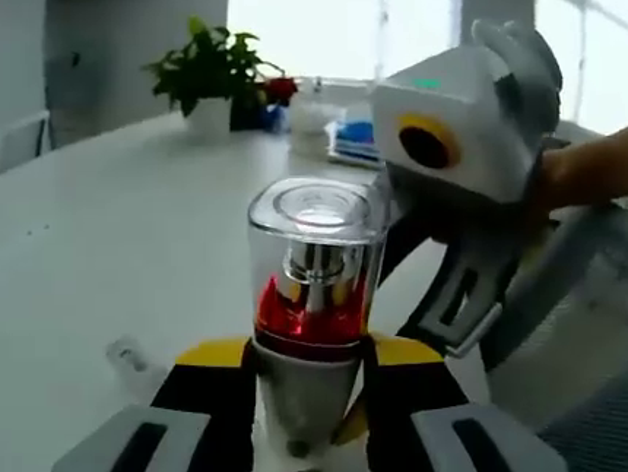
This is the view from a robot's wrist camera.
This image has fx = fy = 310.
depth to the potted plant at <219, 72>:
0.748 m
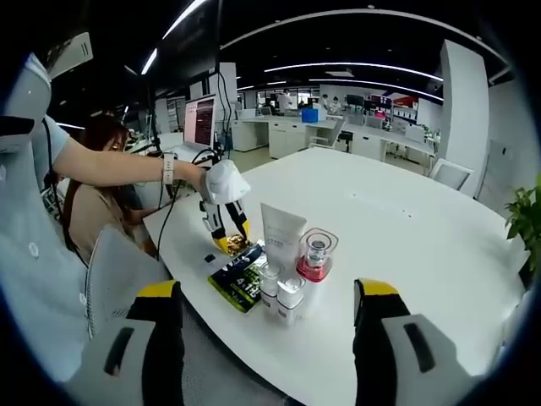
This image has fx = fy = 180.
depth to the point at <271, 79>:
4.741 m
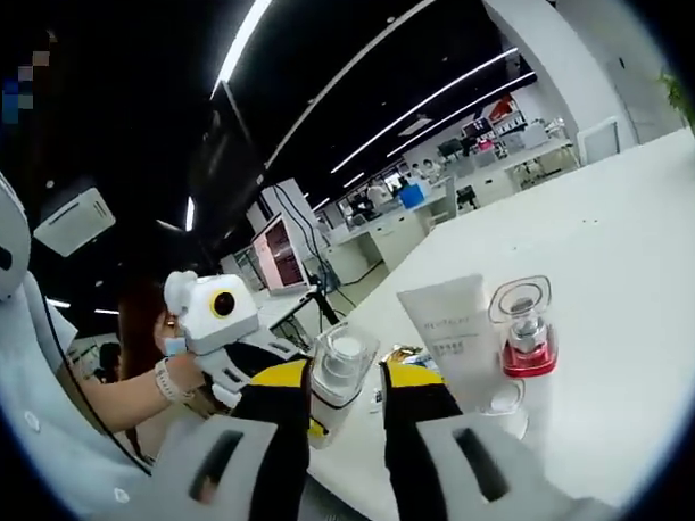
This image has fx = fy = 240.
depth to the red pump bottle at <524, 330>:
0.101 m
